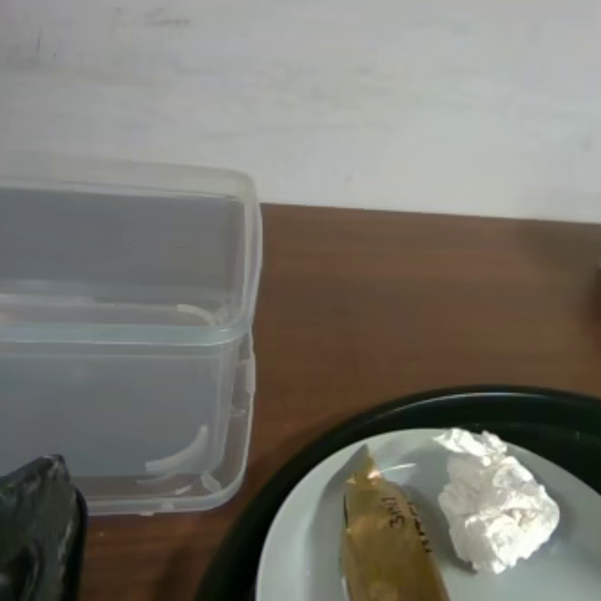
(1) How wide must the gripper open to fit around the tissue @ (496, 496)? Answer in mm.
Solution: 62 millimetres
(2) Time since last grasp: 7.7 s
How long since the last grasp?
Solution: It has been 7.7 seconds since the last grasp.
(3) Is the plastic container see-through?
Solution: Yes, it is.
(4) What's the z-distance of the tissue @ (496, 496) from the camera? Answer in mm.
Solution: 269 millimetres
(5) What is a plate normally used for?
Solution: A plate is normally used for serving or holding food.
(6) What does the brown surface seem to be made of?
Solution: It seems to be made of wood or a wood-look material.
